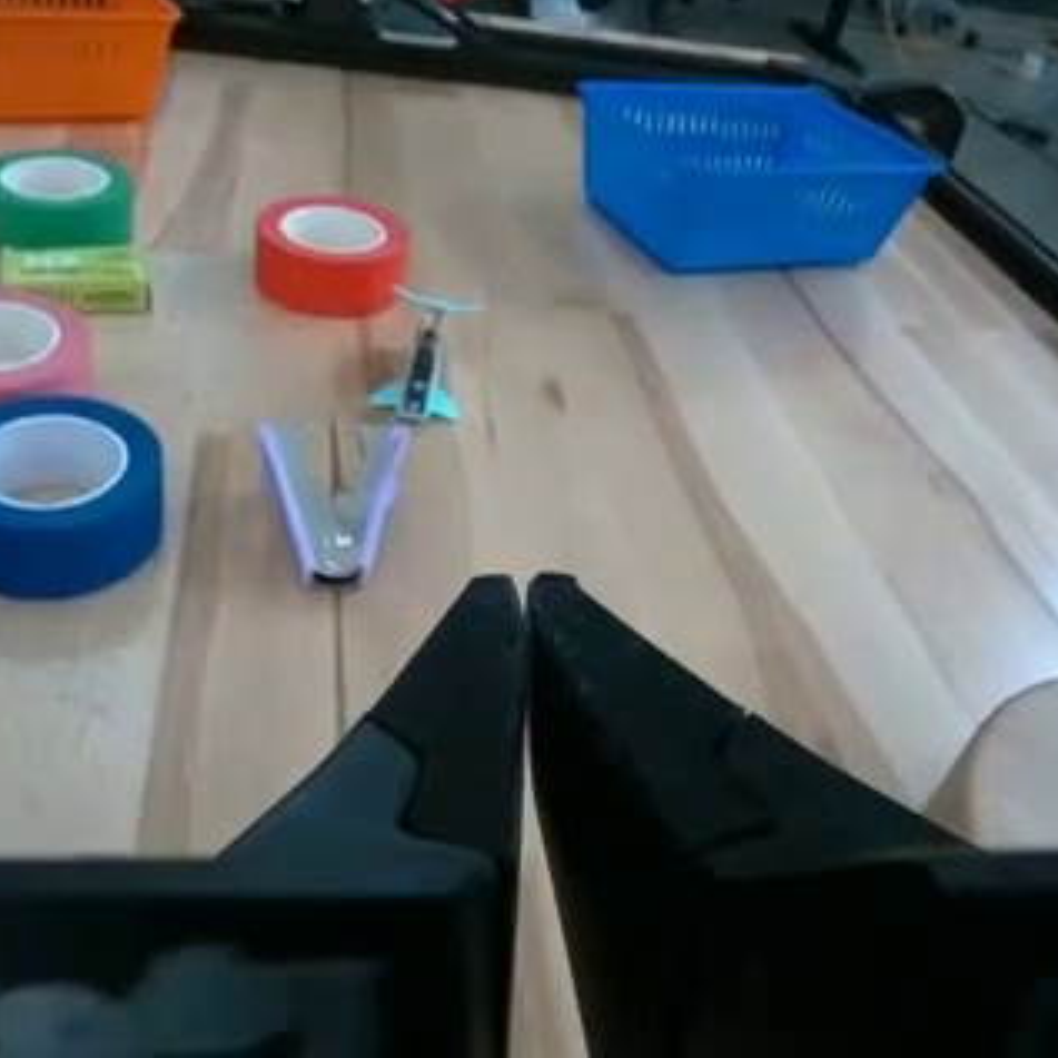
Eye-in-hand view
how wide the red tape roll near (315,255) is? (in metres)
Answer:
0.060
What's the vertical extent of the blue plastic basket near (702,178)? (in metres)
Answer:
0.053
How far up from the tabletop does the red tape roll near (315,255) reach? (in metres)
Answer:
0.025
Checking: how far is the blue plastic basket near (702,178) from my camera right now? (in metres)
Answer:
0.482
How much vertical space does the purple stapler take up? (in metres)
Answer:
0.022
